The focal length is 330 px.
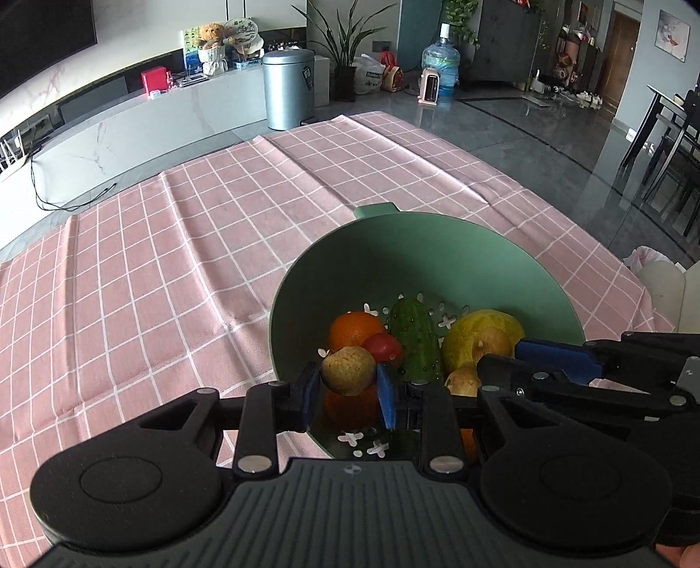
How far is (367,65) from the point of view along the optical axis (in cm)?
175.2

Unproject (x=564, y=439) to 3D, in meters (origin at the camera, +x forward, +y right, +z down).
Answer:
(0.059, 0.050, 0.035)

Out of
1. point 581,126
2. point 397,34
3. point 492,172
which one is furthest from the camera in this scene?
point 581,126

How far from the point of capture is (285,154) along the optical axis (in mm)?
455

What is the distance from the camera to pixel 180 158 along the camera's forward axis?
4.292 ft

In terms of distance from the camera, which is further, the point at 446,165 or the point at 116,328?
the point at 446,165

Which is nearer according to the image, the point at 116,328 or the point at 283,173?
the point at 116,328

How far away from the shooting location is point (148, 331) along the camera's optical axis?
25.3 centimetres

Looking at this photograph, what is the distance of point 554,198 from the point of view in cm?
122.2

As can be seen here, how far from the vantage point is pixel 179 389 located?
0.223m

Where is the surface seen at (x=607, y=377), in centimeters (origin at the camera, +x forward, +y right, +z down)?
(11.9, 12.5, 4.2)

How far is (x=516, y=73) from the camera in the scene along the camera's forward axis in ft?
7.993

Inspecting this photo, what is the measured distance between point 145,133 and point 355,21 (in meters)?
1.469

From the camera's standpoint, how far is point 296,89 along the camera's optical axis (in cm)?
130.9

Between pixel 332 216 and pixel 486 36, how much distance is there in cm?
275.7

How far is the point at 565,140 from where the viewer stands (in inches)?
71.93

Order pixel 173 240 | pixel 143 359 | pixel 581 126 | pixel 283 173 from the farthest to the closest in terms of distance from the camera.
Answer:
pixel 581 126
pixel 283 173
pixel 173 240
pixel 143 359

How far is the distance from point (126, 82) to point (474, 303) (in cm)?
192.3

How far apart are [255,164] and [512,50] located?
3.148 m

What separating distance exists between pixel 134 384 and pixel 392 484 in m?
0.254

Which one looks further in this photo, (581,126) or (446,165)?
(581,126)

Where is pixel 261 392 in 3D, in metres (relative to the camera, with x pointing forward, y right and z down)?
(0.096, -0.028, 0.031)

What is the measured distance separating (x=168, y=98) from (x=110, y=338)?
146.9 centimetres
